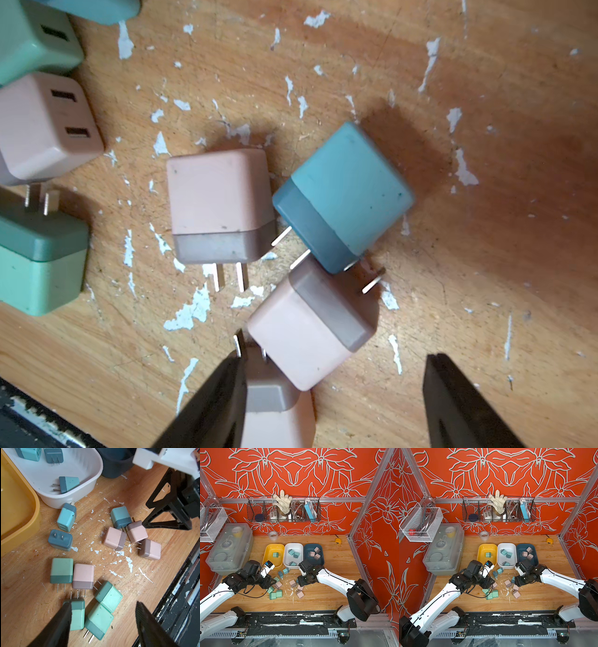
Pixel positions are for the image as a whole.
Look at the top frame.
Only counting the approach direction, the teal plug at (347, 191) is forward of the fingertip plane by 4.6 centimetres.
